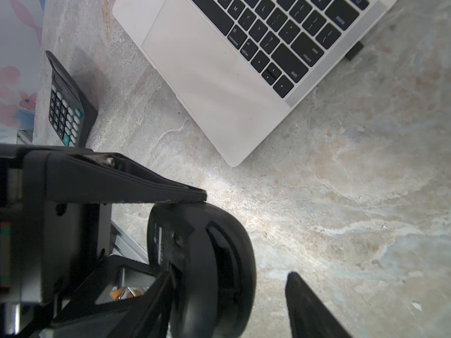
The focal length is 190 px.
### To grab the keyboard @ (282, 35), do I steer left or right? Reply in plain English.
right

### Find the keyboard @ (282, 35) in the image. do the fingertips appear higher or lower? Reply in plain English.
In the image, the fingertips appear lower than the keyboard @ (282, 35).

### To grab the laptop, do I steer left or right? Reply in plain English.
right

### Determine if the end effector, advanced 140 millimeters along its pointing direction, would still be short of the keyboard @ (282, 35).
Yes.

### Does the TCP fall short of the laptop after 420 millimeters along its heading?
No.

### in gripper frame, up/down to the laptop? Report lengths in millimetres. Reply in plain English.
About 100 millimeters up.

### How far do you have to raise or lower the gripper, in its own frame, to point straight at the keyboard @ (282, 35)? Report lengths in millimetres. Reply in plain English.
Move 118 millimeters up.

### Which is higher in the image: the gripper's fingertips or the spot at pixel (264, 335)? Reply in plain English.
The gripper's fingertips are higher in the image.

